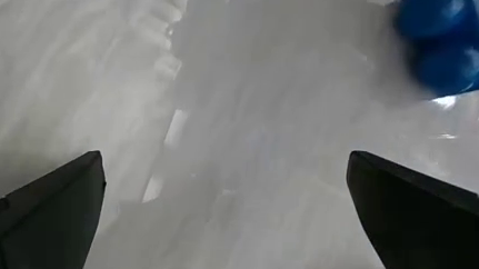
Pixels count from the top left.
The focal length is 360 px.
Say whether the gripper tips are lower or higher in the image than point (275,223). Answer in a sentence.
In the image, the gripper tips appear higher than point (275,223).

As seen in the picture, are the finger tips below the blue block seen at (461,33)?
Yes.

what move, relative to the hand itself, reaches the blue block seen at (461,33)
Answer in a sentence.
Relative to the gripper's fingertips, the blue block seen at (461,33) is positioned 13.3 centimetres to the right, 2.8 centimetres up and 9.4 centimetres forward.

